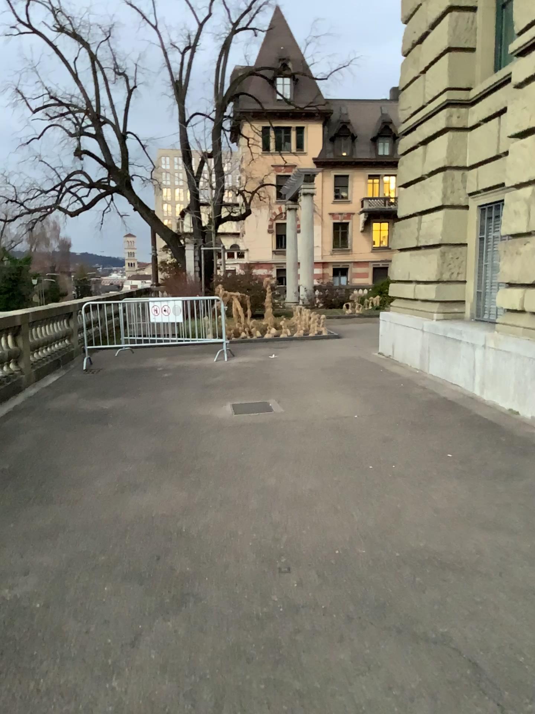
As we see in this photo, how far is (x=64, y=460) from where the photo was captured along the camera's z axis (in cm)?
482

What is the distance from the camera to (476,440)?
190 inches

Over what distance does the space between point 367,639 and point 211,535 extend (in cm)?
122

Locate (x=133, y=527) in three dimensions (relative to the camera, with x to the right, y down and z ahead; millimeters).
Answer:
(-786, 1054, 3496)

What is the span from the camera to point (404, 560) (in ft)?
9.80

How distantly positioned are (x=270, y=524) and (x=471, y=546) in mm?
1116

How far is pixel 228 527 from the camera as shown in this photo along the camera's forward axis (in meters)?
3.45

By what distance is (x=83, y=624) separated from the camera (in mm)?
2549

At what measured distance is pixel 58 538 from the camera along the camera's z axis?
3.39m

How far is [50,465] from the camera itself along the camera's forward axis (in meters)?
4.70

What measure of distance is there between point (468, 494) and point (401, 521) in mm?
625

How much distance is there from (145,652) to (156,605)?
13.0 inches

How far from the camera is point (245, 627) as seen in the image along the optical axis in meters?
2.49

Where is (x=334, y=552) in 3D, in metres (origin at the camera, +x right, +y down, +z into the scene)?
(0.36, 1.07, 3.10)

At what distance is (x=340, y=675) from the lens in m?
2.18

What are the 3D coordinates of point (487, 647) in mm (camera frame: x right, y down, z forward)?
(864, 1162, 2301)
